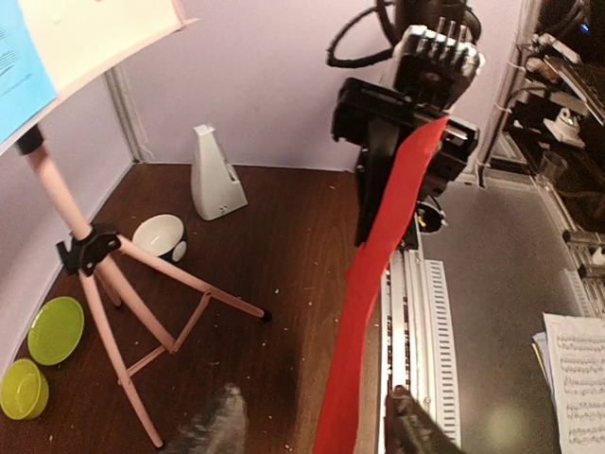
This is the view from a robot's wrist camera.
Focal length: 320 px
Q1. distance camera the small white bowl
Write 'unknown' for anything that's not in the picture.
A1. 591 mm

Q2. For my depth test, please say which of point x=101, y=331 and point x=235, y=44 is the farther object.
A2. point x=235, y=44

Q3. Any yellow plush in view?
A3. no

